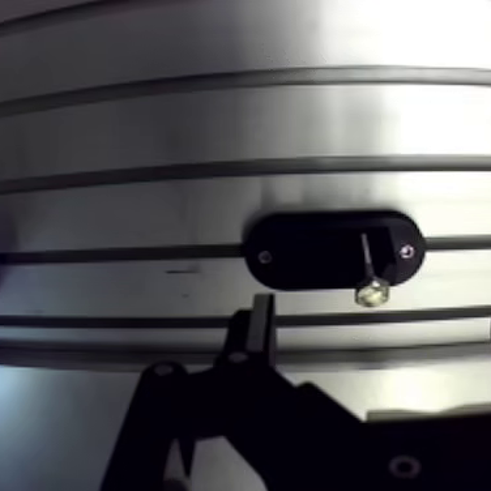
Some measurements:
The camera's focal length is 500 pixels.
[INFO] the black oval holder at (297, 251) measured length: 0.105 m
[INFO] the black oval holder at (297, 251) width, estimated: 0.044 m
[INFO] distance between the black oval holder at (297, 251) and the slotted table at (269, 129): 0.069 m
